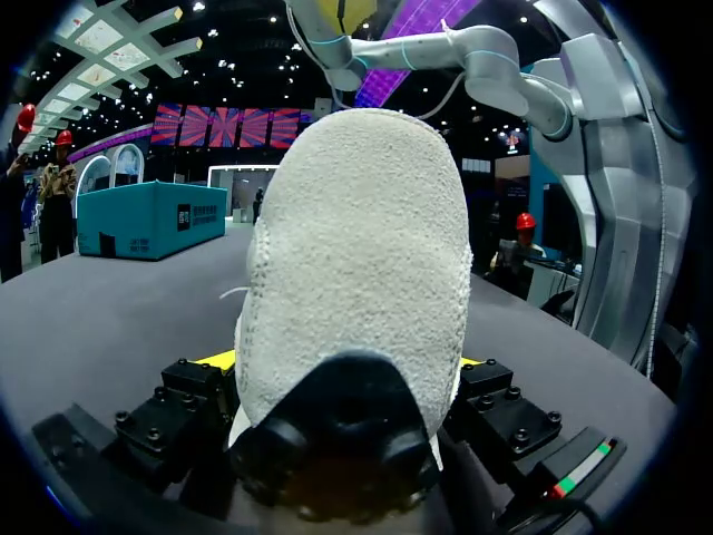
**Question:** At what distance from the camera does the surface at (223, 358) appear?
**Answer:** 3.2 inches.

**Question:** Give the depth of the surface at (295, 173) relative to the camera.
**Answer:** 2.3 inches.

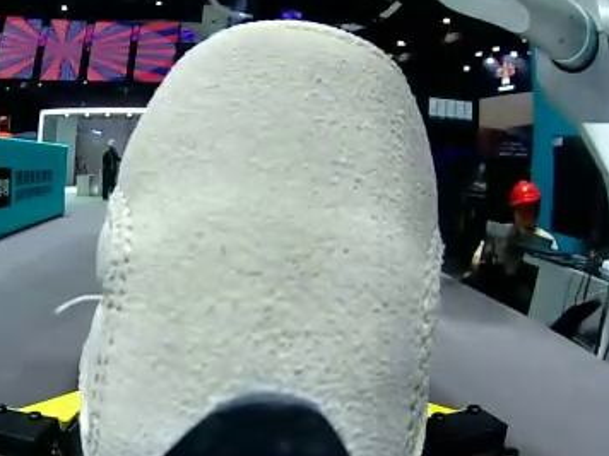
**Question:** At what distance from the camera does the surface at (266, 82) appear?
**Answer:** 2.5 inches.

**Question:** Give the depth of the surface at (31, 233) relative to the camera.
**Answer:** 16.5 inches.

